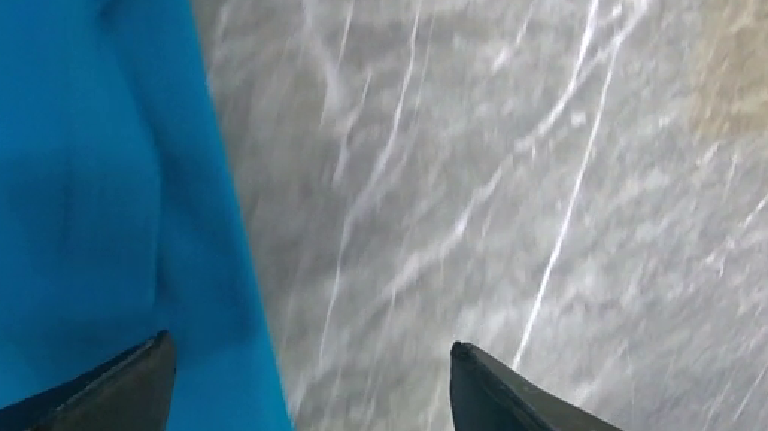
The side-to-side move that centers the gripper on the blue cloth at pixel (48,212) is 0.06 m to the left.
Relative to the camera, the blue cloth at pixel (48,212) sits at a depth of 0.13 m.
